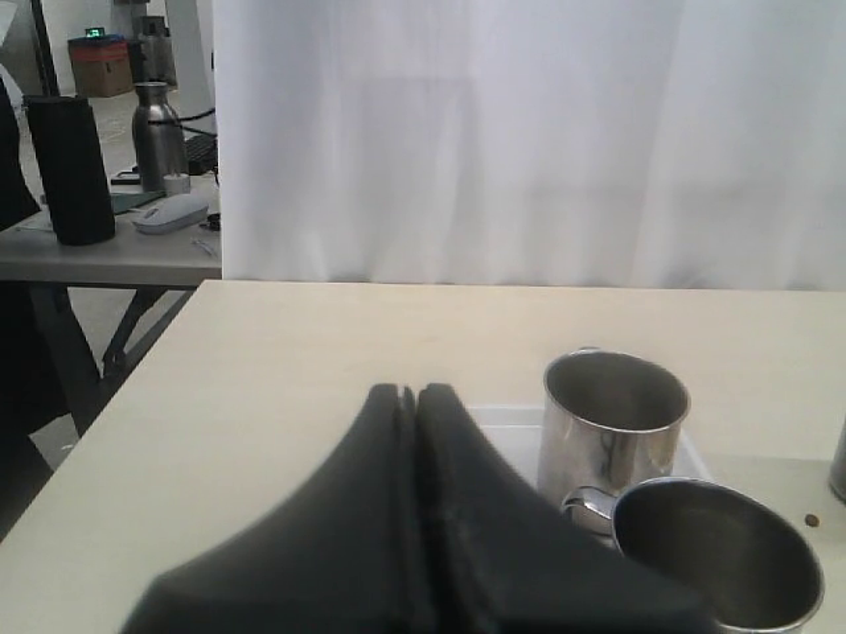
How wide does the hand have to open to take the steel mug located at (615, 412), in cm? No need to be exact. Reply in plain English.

It's about 7cm across.

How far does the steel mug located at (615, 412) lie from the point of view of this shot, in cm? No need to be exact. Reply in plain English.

The steel mug located at (615, 412) sits about 42cm away.

